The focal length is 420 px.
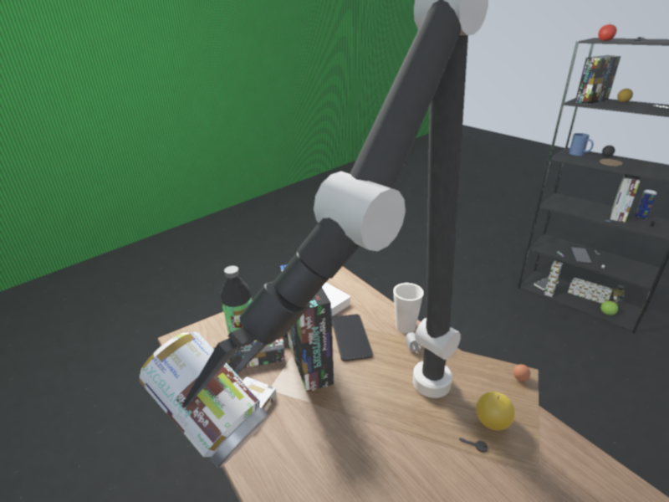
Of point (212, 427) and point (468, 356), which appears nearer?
point (212, 427)

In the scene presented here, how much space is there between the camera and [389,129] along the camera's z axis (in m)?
0.419

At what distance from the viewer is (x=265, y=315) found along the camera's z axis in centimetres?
41.3

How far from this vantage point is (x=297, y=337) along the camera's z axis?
870 mm

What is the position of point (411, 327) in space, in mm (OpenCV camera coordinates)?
(189, 189, 1038)

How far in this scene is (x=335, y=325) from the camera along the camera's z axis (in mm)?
1069

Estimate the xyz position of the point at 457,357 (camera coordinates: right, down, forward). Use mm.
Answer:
(286, 247, 971)

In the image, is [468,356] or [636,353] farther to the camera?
[636,353]

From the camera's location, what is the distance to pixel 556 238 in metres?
2.466

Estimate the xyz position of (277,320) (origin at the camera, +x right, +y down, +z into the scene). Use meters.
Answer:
(-0.056, 0.068, 0.411)

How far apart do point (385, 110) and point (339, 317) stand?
0.734m

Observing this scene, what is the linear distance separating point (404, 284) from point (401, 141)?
26.04 inches

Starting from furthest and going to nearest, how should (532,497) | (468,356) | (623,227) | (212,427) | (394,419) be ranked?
(623,227) → (468,356) → (394,419) → (532,497) → (212,427)

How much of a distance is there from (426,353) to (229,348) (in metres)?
0.552

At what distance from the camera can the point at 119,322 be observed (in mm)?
2321

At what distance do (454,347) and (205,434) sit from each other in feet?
1.789

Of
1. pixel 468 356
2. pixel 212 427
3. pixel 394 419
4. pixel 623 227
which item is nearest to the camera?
pixel 212 427

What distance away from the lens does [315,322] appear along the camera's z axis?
0.811 metres

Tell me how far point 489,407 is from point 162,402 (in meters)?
0.591

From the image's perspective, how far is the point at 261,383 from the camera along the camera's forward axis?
0.884 m

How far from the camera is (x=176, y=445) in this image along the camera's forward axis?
165.3 centimetres

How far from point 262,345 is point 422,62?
0.366 m
